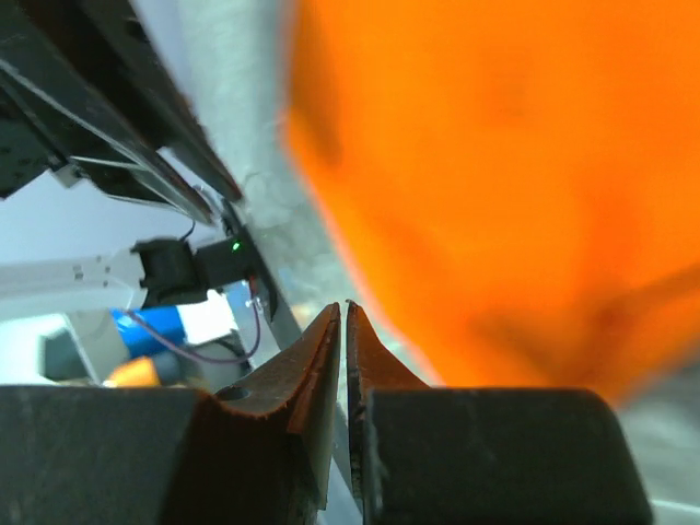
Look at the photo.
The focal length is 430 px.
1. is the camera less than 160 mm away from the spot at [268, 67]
no
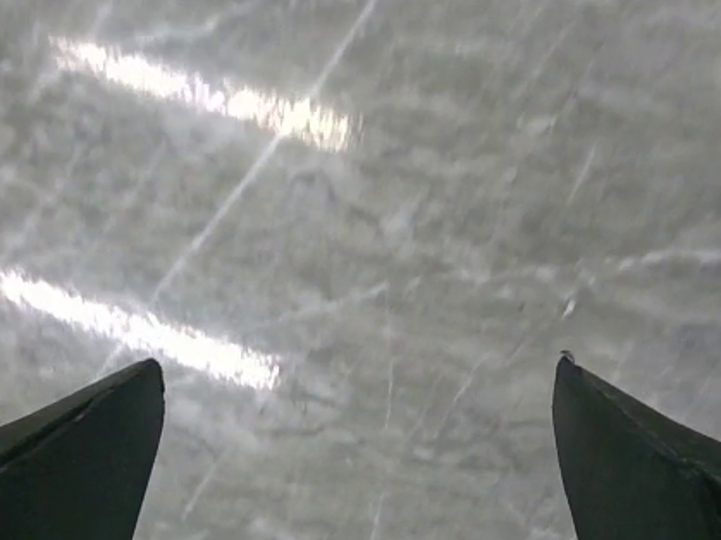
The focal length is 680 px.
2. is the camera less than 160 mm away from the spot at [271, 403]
no
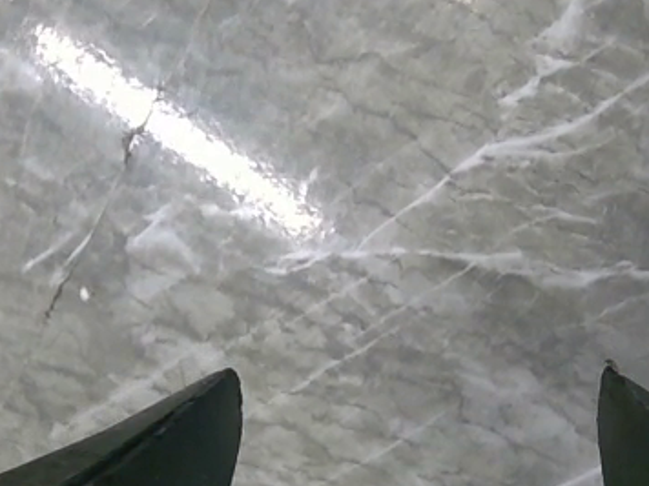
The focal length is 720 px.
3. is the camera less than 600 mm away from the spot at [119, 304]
yes
